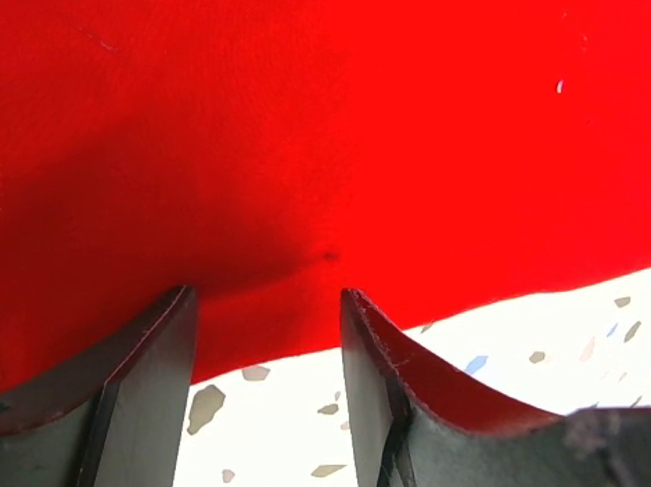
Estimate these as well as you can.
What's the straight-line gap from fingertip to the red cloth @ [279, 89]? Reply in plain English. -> About 5.6 cm.
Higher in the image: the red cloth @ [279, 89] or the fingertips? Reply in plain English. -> The red cloth @ [279, 89] is higher in the image.
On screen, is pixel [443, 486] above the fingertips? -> No.
